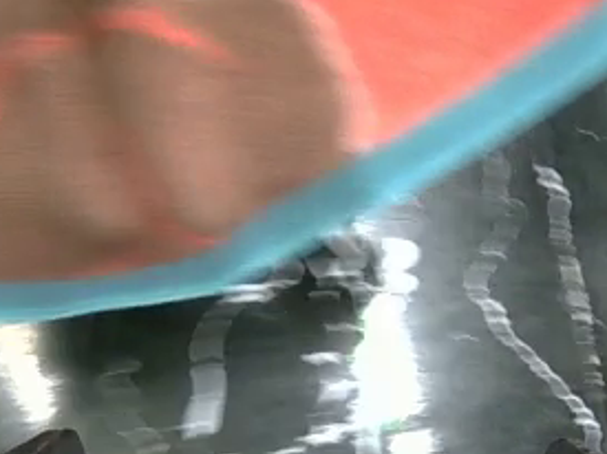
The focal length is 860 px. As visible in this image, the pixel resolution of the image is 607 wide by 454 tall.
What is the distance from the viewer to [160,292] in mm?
198

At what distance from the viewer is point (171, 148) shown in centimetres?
19.9

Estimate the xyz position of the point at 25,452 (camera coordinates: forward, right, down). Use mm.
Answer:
(129, -43, 35)

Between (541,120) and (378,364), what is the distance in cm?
7.2

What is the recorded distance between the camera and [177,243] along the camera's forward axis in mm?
201

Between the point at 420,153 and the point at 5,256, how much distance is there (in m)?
0.096

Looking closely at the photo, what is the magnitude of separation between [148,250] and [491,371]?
93 mm

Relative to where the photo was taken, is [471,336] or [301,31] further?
[471,336]

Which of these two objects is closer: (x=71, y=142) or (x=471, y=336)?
(x=71, y=142)

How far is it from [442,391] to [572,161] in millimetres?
66

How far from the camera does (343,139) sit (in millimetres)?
205

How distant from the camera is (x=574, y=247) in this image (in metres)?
0.220

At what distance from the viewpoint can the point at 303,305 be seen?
8.34 inches

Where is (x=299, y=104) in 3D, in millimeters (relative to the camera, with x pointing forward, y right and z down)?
(202, -1, -27)

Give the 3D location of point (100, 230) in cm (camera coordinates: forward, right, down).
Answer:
(19.5, -4.5, 0.1)

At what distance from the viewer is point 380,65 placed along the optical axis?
7.93 inches

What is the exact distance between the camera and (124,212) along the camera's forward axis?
19.6 centimetres

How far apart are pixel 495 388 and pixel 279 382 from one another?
5.8cm

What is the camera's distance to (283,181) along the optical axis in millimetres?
205

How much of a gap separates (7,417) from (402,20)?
131 millimetres
